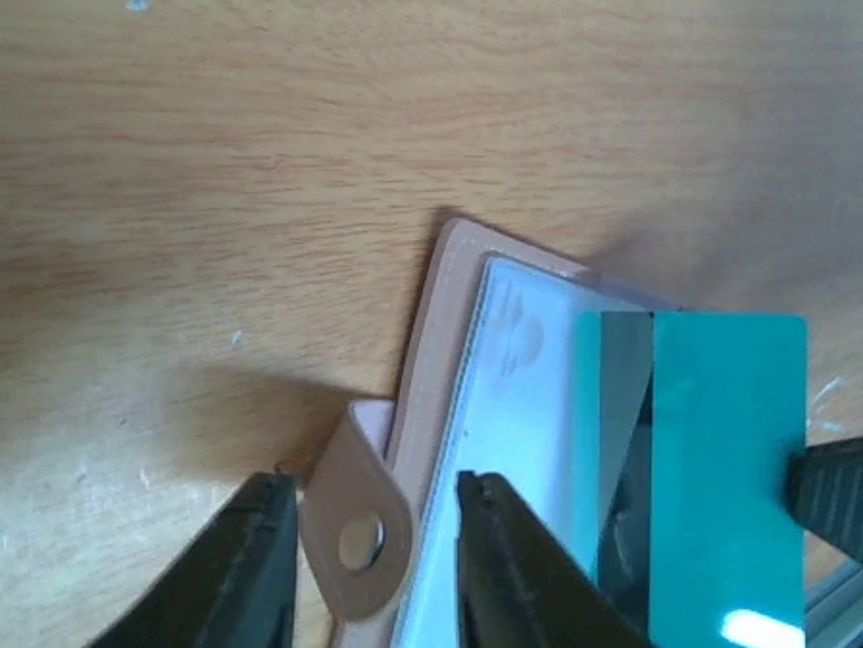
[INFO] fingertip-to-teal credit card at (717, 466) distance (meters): 0.119
